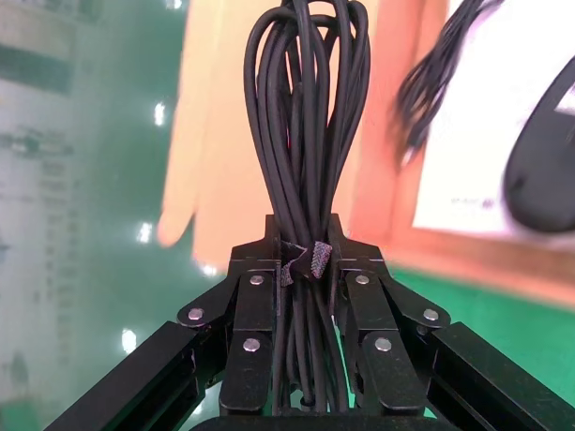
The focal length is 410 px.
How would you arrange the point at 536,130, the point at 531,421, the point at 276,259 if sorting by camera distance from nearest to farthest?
1. the point at 531,421
2. the point at 276,259
3. the point at 536,130

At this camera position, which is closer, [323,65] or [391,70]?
[323,65]

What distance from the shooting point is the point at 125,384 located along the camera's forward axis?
83 millimetres

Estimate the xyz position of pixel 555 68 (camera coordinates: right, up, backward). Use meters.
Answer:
(0.154, 0.085, -0.237)

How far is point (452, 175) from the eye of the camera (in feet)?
0.92

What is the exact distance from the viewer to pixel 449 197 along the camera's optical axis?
283 millimetres

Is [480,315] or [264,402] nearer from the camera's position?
[264,402]

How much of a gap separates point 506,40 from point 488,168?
0.259ft

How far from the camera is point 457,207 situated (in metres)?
0.28

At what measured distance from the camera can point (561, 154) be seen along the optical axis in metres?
0.23

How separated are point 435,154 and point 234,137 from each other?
174mm

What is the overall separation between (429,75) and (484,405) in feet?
0.82

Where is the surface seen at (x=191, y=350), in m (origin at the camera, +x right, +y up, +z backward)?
(-0.023, -0.033, -0.098)

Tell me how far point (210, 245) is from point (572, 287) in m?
0.28

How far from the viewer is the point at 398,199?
31.3 cm

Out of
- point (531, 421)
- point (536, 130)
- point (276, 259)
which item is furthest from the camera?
point (536, 130)

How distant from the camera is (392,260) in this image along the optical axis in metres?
0.31

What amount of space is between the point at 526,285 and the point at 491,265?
0.074ft

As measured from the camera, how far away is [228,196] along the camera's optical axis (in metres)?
0.37

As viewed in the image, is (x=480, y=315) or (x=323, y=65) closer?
(x=323, y=65)

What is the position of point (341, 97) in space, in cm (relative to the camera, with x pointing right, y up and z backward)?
(1.9, 4.1, -14.2)

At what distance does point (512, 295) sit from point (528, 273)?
1.8 cm

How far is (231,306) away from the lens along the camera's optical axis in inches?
4.48
